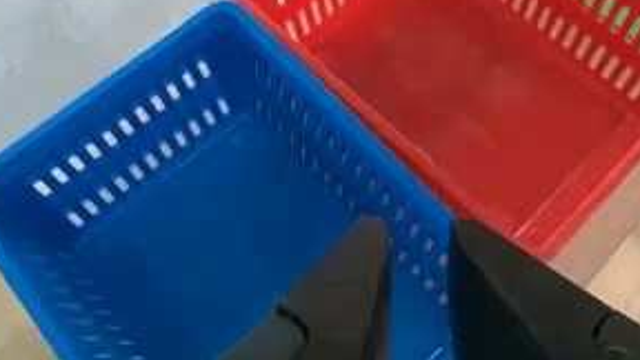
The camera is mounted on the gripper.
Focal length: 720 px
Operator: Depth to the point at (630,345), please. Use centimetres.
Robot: 6.6 centimetres
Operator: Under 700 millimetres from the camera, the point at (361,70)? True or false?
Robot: true
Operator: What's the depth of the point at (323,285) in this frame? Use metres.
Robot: 0.082 metres
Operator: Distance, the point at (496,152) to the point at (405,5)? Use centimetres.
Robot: 8.1 centimetres
